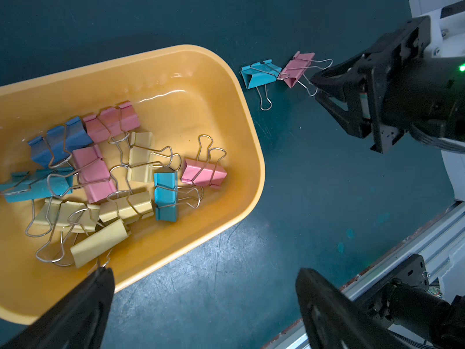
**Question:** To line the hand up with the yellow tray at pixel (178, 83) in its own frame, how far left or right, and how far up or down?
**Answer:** left: 3.2 cm; up: 6.9 cm

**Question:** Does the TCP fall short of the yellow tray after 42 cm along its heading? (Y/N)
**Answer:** N

